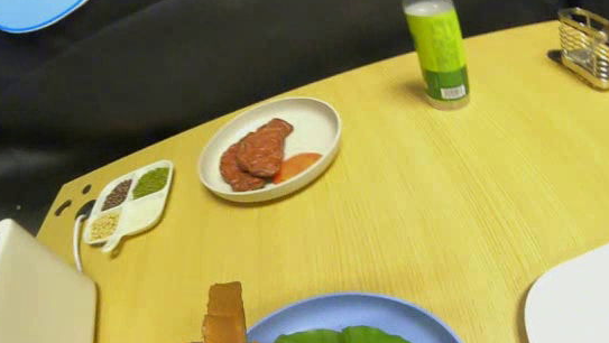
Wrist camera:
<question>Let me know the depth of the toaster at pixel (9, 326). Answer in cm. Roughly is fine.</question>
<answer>21</answer>
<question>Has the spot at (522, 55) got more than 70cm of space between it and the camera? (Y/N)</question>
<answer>N</answer>
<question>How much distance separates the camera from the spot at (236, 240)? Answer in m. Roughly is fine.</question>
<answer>0.39</answer>
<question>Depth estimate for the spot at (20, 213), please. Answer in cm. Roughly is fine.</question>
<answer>76</answer>
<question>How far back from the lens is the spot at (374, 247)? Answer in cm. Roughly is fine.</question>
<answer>33</answer>
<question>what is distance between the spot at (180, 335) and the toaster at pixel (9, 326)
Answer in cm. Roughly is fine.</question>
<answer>16</answer>
